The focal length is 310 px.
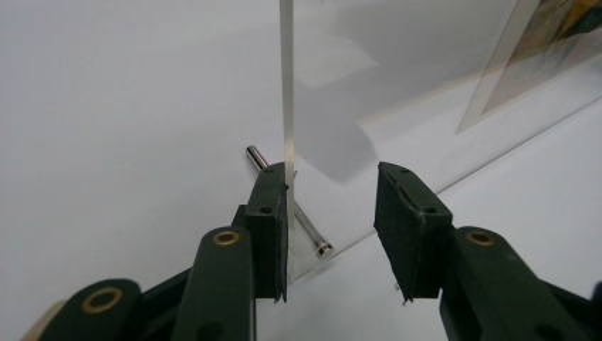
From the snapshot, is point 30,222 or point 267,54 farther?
point 267,54

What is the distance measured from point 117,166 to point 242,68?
0.10 metres

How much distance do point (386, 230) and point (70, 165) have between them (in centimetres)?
15.1

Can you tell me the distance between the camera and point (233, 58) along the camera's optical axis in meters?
0.21

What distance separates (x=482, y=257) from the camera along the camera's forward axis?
6.3cm

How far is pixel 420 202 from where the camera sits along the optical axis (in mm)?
77

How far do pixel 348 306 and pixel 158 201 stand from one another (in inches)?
3.90

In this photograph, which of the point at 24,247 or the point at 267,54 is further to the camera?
the point at 267,54

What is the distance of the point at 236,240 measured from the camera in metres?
0.07

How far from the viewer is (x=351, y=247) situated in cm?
13.3

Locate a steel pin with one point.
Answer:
[310, 232]

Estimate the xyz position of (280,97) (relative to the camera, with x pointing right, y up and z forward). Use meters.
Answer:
(-0.012, 0.046, 0.195)

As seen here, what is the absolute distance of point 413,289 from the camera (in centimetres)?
7.7

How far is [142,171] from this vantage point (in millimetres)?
153

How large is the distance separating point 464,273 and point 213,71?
185 millimetres

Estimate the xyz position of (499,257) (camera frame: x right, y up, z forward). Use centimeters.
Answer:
(4.1, -1.8, 6.3)

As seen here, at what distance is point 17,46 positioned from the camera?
0.19m
